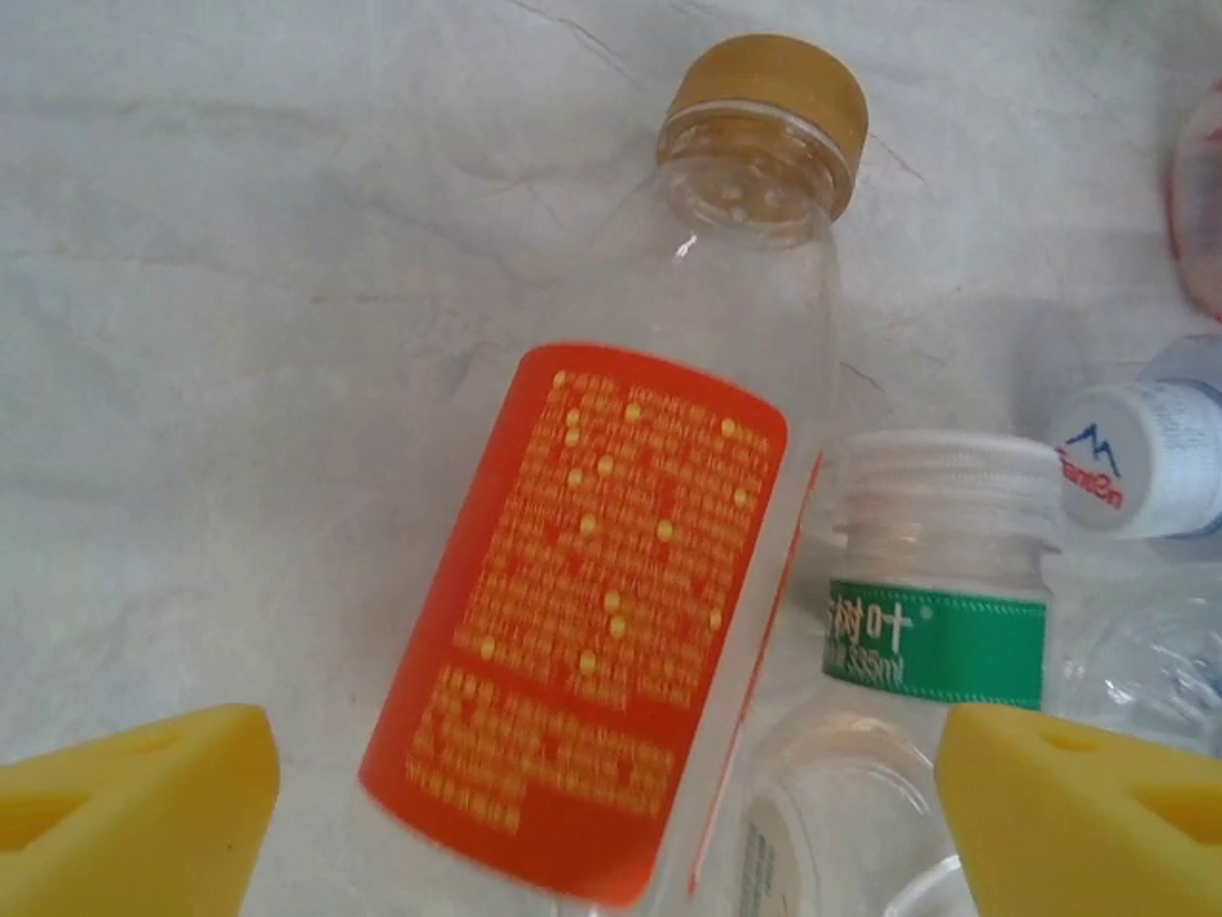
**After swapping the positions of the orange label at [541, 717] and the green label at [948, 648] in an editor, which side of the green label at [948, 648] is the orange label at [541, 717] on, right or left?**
Right

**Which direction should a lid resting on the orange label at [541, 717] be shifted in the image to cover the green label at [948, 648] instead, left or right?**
Right

